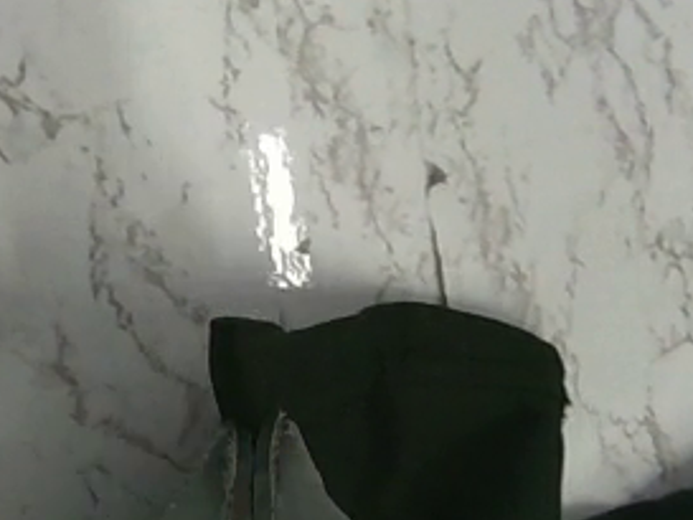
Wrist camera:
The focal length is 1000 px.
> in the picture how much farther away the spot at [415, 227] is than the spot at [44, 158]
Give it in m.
0.055 m.
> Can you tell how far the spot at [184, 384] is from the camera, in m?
0.186 m.
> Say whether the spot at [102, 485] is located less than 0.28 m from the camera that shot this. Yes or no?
Yes.
